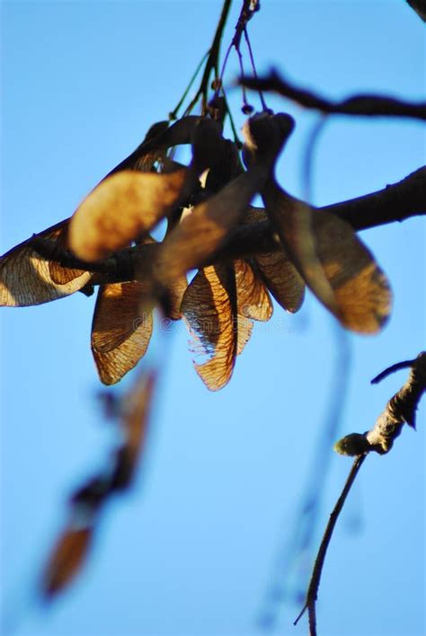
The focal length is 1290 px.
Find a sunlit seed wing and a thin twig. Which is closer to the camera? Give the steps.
Sunlit seed wing: pixel (215, 324), depth: about 30.6 cm
Thin twig: pixel (324, 548), depth: about 27.3 cm
Comparison: 27.3 < 30.6
Answer: thin twig
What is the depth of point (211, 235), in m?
0.230
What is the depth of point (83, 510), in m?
0.180
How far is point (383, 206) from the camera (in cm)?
25.3
